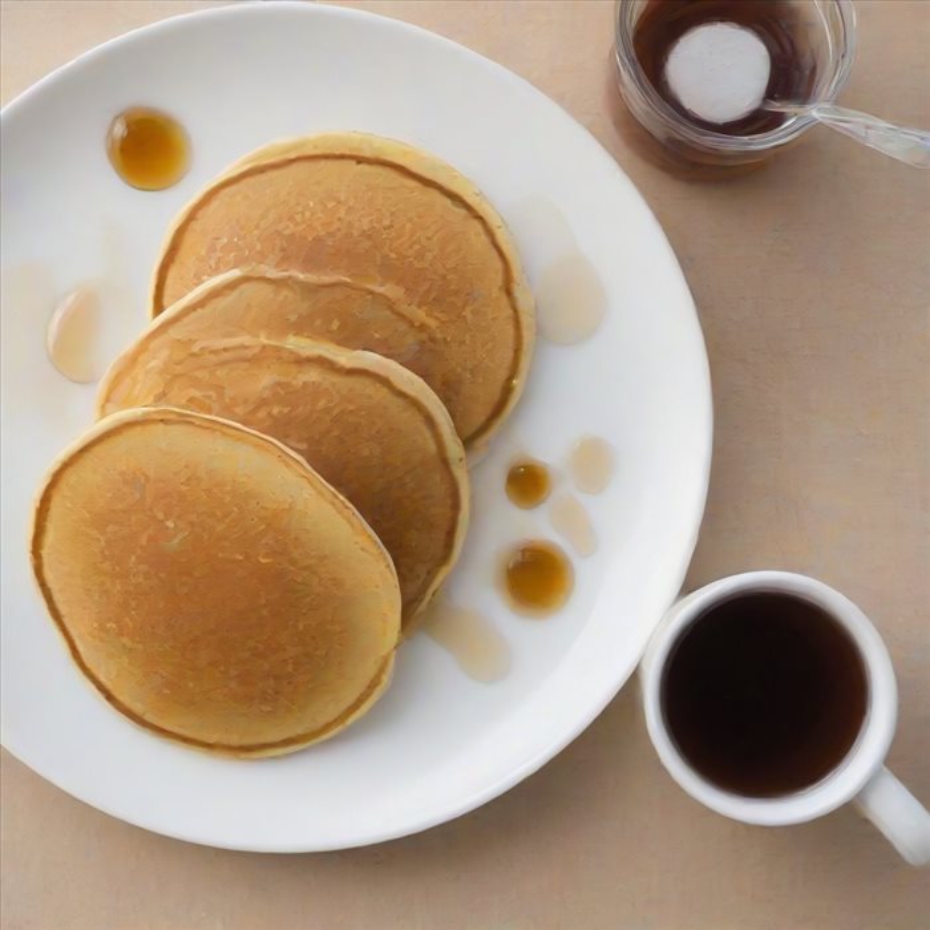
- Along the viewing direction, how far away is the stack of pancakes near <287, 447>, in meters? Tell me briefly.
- About 0.438 m.
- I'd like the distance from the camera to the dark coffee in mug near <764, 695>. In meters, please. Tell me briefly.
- The depth is 0.454 m.
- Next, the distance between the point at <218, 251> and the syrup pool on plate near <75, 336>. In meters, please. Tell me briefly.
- roughly 0.058 m
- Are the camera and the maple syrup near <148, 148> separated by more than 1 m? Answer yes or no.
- no
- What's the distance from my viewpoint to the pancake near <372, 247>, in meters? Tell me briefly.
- That's 0.456 m.
